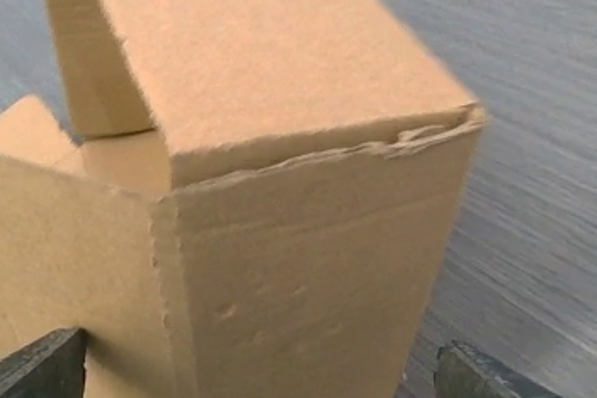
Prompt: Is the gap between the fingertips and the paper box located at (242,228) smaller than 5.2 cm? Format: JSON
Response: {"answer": true}

